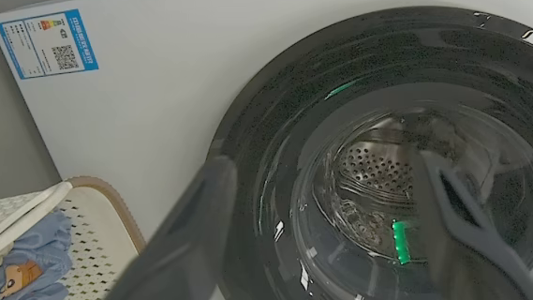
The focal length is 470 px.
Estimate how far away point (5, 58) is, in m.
0.53
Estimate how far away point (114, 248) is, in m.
0.52
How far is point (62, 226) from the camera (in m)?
0.48
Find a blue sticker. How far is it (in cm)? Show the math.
Pixel: (49, 45)
Edges: (42, 15), (52, 74)
Apparent size = √((52 − 42)² + (74 − 15)²) = 60 px
Actual size ≈ 6.3 cm
Depth = focal length × actual size / apparent size = 470 × 6.3 / 60 = 49.4 cm
